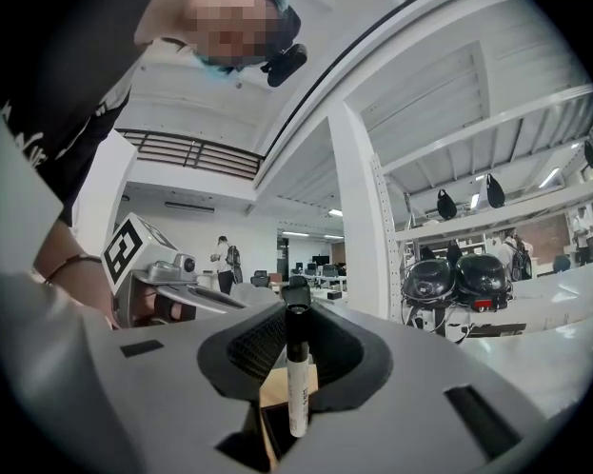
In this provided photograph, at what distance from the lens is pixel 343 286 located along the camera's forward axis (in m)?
4.421

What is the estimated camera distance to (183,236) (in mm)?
3209

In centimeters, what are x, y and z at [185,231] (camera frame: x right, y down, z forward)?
(-293.4, -13.2, 324.9)

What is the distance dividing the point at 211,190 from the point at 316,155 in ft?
7.061

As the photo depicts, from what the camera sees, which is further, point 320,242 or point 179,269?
point 320,242

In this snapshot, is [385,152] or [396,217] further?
[396,217]

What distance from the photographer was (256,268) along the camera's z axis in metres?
4.114

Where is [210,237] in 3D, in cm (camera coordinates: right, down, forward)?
(-233.0, 1.6, 358.8)

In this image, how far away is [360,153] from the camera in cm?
81.7

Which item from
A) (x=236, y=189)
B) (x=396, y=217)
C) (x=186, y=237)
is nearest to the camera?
(x=236, y=189)

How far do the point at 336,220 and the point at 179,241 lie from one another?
4.791m

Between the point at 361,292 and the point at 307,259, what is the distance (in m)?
4.668

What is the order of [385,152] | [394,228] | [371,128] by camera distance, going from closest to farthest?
1. [394,228]
2. [371,128]
3. [385,152]

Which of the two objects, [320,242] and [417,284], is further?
[320,242]

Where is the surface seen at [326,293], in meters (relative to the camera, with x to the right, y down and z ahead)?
(0.447, 0.834, 2.017)

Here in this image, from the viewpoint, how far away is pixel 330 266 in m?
4.790

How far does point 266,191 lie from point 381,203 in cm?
228.3

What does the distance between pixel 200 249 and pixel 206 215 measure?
0.954m

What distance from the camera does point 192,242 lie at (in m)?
3.324

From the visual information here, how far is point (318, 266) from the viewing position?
520.7cm

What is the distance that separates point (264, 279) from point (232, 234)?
5.114ft

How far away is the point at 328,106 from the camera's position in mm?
1087

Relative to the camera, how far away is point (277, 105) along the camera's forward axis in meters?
2.957
